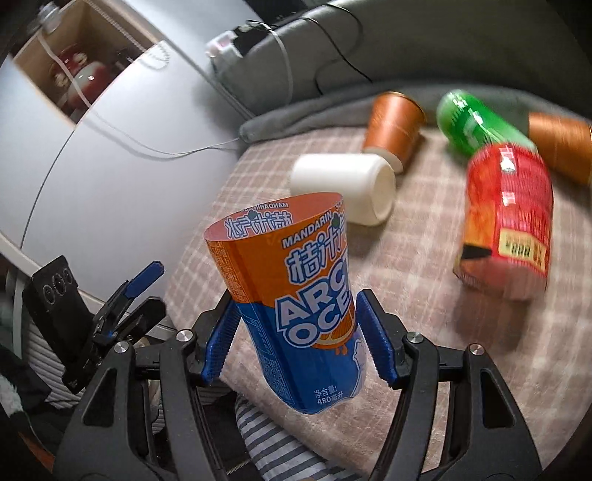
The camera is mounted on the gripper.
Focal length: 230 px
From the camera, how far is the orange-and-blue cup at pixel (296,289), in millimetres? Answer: 78 millimetres
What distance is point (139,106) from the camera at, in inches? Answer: 14.5 inches
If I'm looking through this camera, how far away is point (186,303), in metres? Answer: 0.349 metres
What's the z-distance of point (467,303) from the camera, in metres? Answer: 0.138 metres
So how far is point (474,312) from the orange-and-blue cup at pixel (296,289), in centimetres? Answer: 15.5 centimetres
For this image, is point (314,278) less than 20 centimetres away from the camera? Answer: yes
